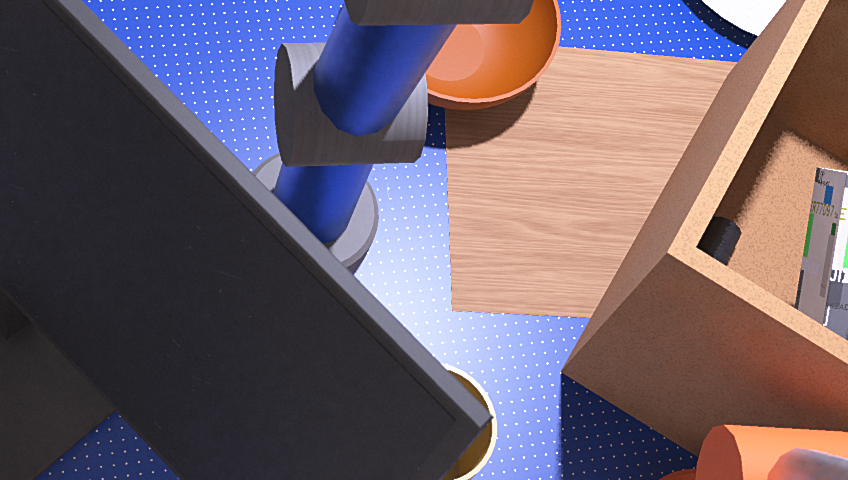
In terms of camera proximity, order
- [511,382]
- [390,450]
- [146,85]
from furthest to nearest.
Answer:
[511,382] > [390,450] > [146,85]

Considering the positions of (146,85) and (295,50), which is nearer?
(146,85)

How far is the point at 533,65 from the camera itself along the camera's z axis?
3.973 feet

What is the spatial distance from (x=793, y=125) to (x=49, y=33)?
78.0cm

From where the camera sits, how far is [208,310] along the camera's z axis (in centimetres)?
69.6

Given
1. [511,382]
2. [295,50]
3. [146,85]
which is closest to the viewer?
[146,85]

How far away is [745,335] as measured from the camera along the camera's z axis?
0.982m

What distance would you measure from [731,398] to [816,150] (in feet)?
0.978

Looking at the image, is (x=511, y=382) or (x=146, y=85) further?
(x=511, y=382)

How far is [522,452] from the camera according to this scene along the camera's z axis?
1.119 meters

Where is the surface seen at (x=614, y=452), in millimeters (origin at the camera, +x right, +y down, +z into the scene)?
(135, 150, 1134)

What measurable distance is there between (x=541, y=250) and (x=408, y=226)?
0.101 metres

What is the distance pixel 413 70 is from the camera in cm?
85.5

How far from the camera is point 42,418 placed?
104.7 cm

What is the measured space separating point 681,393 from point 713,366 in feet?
0.186

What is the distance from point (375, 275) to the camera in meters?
1.149

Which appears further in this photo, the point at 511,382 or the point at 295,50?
the point at 511,382

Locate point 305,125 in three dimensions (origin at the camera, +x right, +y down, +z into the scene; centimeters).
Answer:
(-6.9, -6.7, 94.2)

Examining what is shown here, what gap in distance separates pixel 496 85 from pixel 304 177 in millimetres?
246

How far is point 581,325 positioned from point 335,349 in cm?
57.1

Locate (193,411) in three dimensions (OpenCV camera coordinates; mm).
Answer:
(-117, 87, 812)

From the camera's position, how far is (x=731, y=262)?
121.2cm

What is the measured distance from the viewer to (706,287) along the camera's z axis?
3.154 feet
